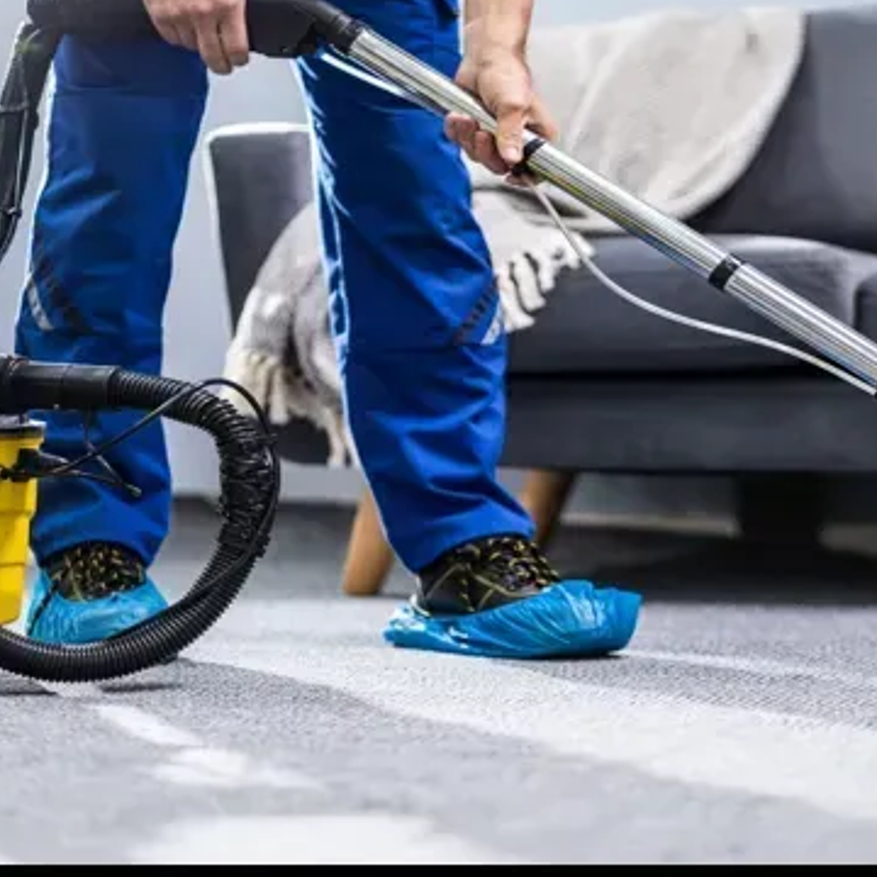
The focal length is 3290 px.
The black vacuum hose lies at roughly 3.55m from the camera.
The depth of the blue work trousers is 3.87m.
The depth of the vacuum cleaner seen at (254, 447) is 3.58m.
In camera coordinates, the metal vacuum wand has a depth of 3.64m.
In camera coordinates, point (451, 388) has a depth of 3.91m.
